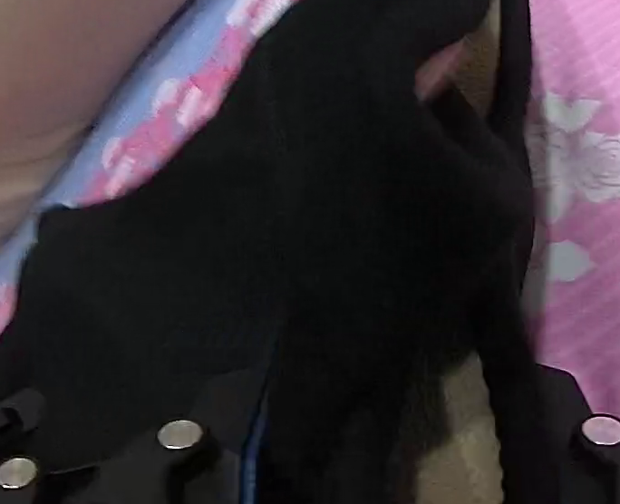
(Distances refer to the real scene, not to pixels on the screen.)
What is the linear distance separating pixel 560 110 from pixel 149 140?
36.2 cm

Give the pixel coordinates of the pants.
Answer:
[296, 196]

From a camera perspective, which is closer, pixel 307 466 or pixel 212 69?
pixel 307 466

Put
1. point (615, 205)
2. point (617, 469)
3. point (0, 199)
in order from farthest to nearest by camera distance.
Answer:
point (0, 199)
point (615, 205)
point (617, 469)

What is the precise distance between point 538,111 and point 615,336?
76 millimetres

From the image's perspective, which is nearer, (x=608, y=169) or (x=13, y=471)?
(x=13, y=471)

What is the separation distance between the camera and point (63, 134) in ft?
1.923

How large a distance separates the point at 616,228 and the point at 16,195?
69.9 cm

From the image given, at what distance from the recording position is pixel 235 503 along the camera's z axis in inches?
2.95

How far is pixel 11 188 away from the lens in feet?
2.096

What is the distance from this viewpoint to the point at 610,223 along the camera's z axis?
0.402 ft

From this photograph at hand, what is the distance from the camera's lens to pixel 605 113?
136mm

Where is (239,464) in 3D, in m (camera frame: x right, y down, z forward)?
(-0.012, 0.033, 0.083)

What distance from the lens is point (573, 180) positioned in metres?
0.136

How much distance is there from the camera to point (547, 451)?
0.077 metres

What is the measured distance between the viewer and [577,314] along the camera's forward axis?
11.9 centimetres

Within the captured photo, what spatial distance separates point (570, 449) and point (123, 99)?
56.0cm

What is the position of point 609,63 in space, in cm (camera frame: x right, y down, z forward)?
(8.8, -5.5, 14.2)
